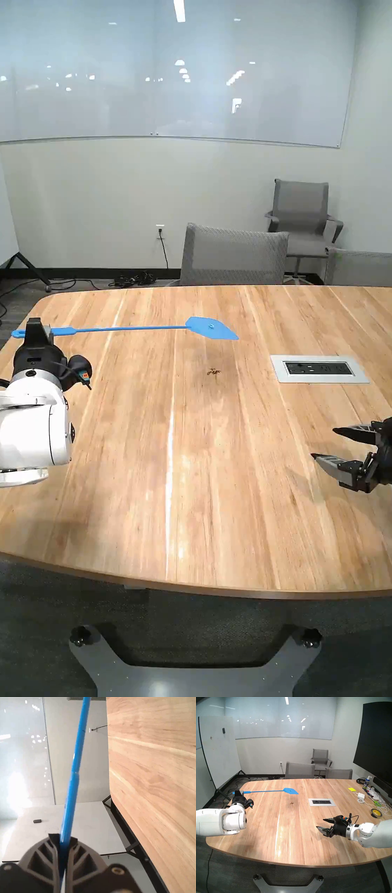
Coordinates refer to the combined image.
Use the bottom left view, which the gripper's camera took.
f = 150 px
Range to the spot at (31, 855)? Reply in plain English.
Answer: Looks like 8 centimeters.
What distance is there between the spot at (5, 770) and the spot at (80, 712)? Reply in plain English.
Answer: Best guess: 157 centimeters.
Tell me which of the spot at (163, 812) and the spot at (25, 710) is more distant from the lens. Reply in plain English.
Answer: the spot at (25, 710)
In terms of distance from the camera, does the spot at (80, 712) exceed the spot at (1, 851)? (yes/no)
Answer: Yes
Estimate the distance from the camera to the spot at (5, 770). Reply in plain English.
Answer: Estimated at 225 centimeters.
